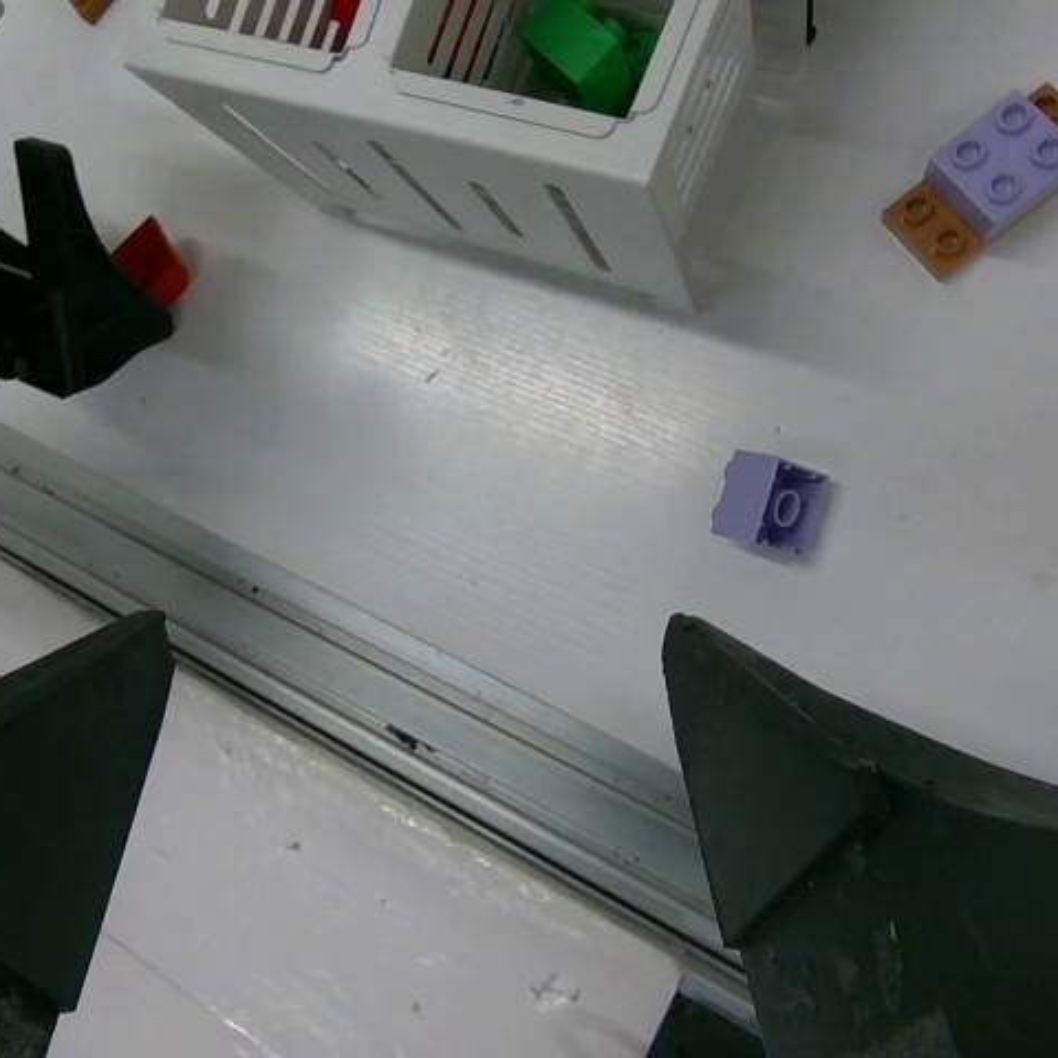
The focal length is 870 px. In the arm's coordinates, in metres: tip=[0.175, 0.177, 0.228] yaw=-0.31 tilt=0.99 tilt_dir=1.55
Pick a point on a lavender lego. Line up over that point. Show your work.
Lavender lego: pixel (1012, 155)
Going straight down, the gripper lands at: (650, 602)
Gap right in the image ≈ 0.123 m
Gap up in the image ≈ 0.148 m
Image right, in the arm's axes = (cos(yaw), sin(yaw)) = (cos(-0.31), sin(-0.31)) = (0.952, -0.305)
Image up, in the arm's axes = (-sin(yaw), cos(yaw)) = (0.305, 0.952)
Move = gap right × image right + gap up × image up = 0.123 × (0.952, -0.305) + 0.148 × (0.305, 0.952) = (0.162, 0.103) m
New position = tip + move = (0.175, 0.177) + (0.162, 0.103) = (0.337, 0.280) m
Length of the move = √(0.162² + 0.103²) = 0.192 m
Lined up already (within 0.02 m)? 0.192 ≥ 0.02, so no
